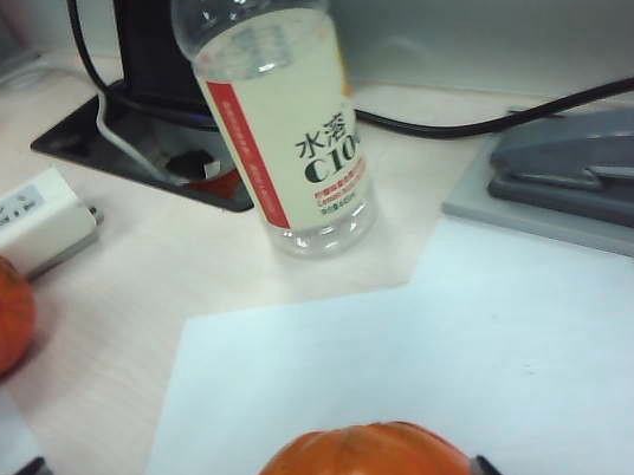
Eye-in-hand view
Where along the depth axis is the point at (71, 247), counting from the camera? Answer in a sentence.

In this image, the depth of the point at (71, 247) is roughly 33.7 centimeters.

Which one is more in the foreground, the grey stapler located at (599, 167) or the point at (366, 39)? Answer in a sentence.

Of the grey stapler located at (599, 167) and the point at (366, 39), the lower depth value goes to the grey stapler located at (599, 167).

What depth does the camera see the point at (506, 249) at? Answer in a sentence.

The point at (506, 249) appears at a camera distance of 25.6 centimeters.

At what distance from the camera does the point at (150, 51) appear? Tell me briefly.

The point at (150, 51) is at a depth of 46.9 centimeters.

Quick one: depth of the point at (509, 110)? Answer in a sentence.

In this image, the depth of the point at (509, 110) is roughly 33.0 centimeters.

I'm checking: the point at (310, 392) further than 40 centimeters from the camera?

nope

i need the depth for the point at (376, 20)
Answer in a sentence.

Relative to the camera, the point at (376, 20) sits at a depth of 36.2 centimeters.

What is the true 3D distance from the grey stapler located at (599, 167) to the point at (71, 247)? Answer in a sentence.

The direct distance between the grey stapler located at (599, 167) and the point at (71, 247) works out to 29.6 centimeters.

